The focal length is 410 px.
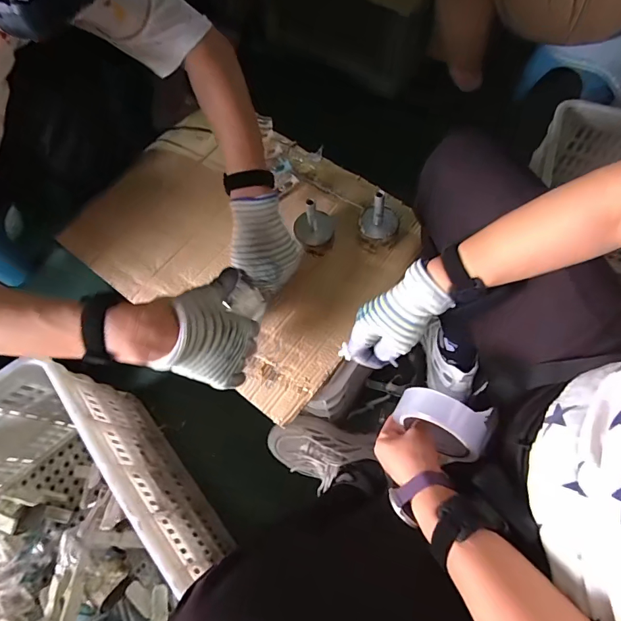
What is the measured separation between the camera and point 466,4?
3.417 feet

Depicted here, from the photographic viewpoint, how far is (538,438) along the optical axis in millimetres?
385

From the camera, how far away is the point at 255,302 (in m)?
0.561

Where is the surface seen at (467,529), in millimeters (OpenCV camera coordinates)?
(143, 199, 374)

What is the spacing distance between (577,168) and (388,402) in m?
0.692

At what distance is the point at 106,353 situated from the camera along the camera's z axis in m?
0.411

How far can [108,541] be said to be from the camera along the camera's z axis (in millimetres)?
645

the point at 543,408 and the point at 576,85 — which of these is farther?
the point at 576,85

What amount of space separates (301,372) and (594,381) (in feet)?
1.129

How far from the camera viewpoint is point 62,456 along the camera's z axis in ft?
2.795

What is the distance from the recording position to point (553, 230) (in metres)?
0.383

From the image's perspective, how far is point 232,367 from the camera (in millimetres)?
494

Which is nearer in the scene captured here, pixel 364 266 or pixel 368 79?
pixel 364 266

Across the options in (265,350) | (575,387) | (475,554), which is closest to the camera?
(475,554)

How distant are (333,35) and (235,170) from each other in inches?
37.93

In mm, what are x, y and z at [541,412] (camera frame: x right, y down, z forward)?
(235, 103, 409)

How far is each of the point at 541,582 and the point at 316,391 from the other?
311mm

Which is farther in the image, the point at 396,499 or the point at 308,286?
the point at 308,286

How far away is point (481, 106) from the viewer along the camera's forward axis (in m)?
1.339

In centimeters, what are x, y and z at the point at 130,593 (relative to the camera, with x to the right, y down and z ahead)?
(-26.9, 42.4, 63.7)

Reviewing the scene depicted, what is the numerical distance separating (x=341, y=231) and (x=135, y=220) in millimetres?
360

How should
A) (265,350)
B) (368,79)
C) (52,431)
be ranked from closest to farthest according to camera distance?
(265,350), (52,431), (368,79)

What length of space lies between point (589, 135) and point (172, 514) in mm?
1083
